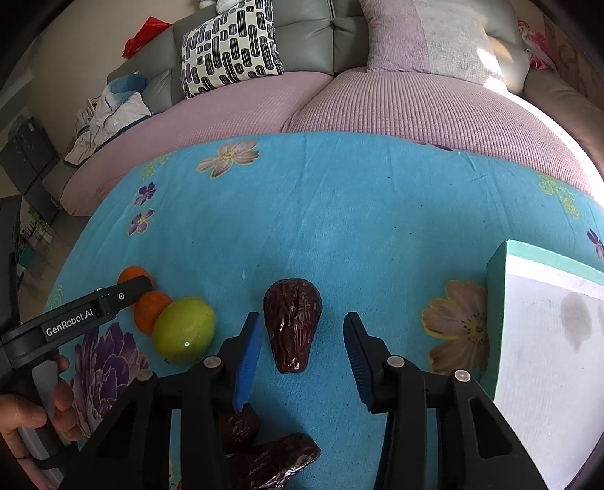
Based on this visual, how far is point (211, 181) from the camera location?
247 mm

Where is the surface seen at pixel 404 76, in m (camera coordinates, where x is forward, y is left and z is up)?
(0.367, -0.238, 0.422)

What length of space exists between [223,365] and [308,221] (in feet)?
0.437

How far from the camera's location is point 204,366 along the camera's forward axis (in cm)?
7.3

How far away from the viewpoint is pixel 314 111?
0.337m

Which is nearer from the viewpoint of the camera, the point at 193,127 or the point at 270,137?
the point at 270,137

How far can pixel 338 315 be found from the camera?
139 mm

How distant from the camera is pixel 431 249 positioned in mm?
149

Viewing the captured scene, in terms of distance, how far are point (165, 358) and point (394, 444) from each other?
0.139 metres

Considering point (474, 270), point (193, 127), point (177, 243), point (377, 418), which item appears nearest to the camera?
point (377, 418)

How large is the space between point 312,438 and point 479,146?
366 millimetres

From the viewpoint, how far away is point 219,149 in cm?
29.0

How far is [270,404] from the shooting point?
0.379ft

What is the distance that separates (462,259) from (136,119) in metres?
1.389

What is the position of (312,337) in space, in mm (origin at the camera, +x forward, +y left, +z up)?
(124, -6, -44)

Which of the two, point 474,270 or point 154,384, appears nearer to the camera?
point 154,384

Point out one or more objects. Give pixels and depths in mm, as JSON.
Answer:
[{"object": "dark wrinkled date", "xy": [293, 324], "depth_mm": 120}, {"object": "green-yellow fruit", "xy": [184, 330], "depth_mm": 126}, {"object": "teal-rimmed white tray", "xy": [498, 287], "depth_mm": 95}]

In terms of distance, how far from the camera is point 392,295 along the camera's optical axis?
0.453 feet
